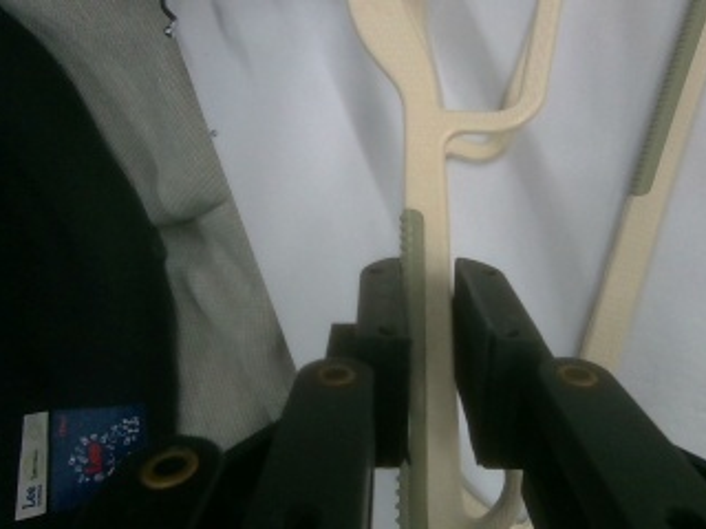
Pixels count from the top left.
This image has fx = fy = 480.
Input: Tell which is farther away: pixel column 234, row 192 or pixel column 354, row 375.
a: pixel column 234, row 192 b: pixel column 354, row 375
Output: a
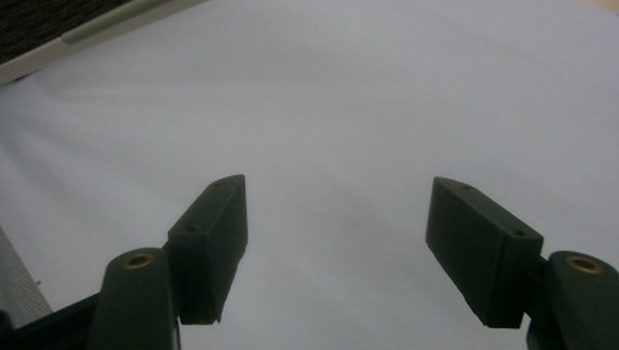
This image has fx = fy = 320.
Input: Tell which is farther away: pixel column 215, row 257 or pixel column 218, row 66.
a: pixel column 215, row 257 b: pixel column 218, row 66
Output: b
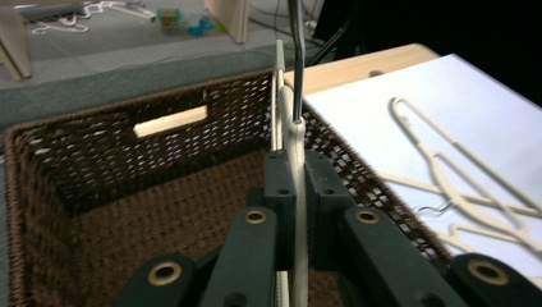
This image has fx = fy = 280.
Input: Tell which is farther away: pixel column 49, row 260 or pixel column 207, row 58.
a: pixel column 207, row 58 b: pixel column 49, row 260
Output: a
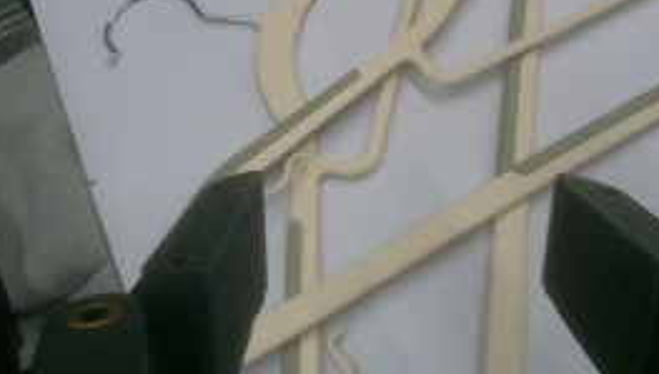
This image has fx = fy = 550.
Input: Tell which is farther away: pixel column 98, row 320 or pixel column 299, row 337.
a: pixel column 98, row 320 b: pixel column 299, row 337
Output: b
